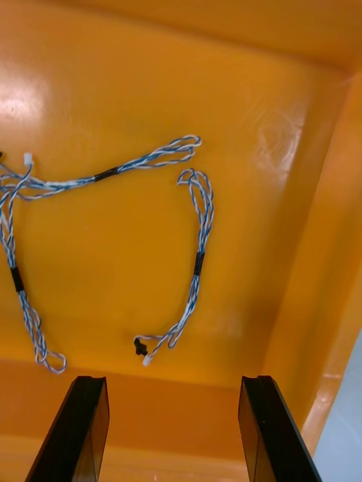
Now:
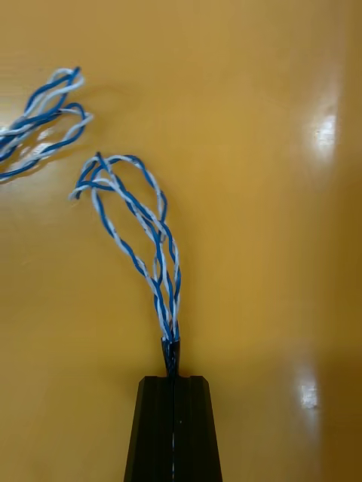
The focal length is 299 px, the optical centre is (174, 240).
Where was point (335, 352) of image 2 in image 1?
[265, 275]
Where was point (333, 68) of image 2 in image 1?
[290, 157]
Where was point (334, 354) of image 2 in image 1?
[264, 276]
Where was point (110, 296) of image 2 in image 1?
[176, 230]
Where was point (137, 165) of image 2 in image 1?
[204, 177]
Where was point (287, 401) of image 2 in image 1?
[240, 294]
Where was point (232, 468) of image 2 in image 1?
[208, 324]
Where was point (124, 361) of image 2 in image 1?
[173, 261]
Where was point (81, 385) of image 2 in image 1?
[149, 269]
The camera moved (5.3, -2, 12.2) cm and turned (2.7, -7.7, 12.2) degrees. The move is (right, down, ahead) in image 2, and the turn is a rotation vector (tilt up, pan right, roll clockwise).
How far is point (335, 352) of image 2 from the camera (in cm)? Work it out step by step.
Match in image 1: (265, 275)
Lens distortion: small
Without the rotation = (265, 275) rotated by (-2.7, 7.7, -12.2) degrees = (319, 266)
Parallax in y = 266 - 352 = -86 px
Pixels from centre = 266 - 240 = 26 px
Depth = (focal length * move down - pixels from centre * move ahead) / parallax = (299 * (-2) - 26 * 12.2) / (-86) = (-598 - 317.2) / (-86) = -915.2 / (-86) = 10.6 cm
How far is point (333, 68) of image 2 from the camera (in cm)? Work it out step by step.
Match in image 1: (290, 157)
Lens distortion: too large to triangulate
Depth ≈ 8.6 cm
